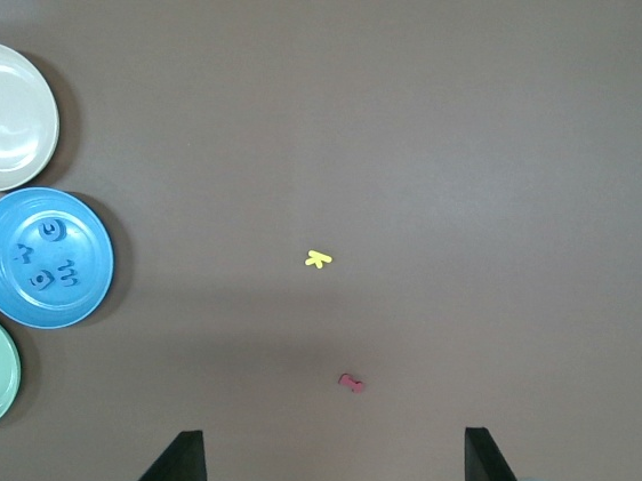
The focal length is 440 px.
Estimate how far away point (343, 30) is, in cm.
59.3
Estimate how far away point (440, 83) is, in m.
0.596
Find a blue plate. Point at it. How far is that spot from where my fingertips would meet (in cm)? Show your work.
Where the fingertips would meet: pixel (334, 437), depth ≈ 16.4 cm
Blue plate: pixel (55, 259), depth ≈ 63.3 cm
Forward = object depth - fingertip depth = 63.3 - 16.4 = 46.9 cm
Right of the fingertips ≈ -43.5 cm
Down from the fingertips ≈ -8.3 cm
Distance = √(forward² + right² + down²) = √(46.9² + (-43.5)² + (-8.3)²) = 64.5 cm
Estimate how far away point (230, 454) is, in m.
0.661
